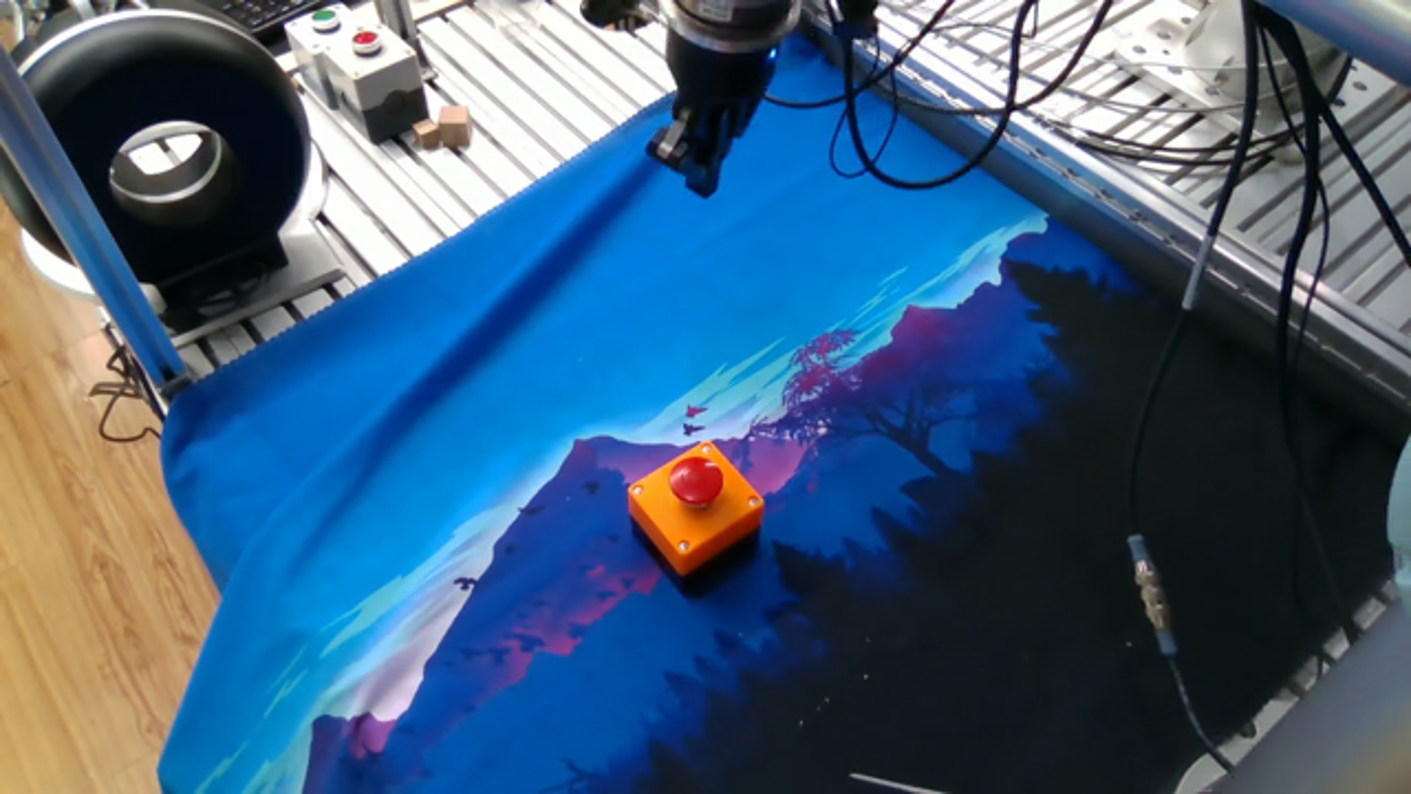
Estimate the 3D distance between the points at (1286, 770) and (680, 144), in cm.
50.3
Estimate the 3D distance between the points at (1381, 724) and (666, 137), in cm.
51.8
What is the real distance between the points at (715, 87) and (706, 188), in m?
0.132
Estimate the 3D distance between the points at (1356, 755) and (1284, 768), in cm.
4.5
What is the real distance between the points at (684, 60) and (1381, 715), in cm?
50.7
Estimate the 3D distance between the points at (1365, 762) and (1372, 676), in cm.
2.9
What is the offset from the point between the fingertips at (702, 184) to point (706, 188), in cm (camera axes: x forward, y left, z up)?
-1.2, -0.3, -0.6
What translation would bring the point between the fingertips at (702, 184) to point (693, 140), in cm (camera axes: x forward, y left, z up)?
-4.6, 0.6, 2.3
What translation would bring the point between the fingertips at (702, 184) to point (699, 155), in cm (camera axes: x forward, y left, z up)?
-5.6, 0.1, 0.9
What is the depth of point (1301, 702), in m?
0.352
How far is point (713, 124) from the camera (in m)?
0.701
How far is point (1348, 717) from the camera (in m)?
0.320
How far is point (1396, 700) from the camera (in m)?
0.297
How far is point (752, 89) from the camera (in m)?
0.660
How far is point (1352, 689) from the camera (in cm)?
31.8
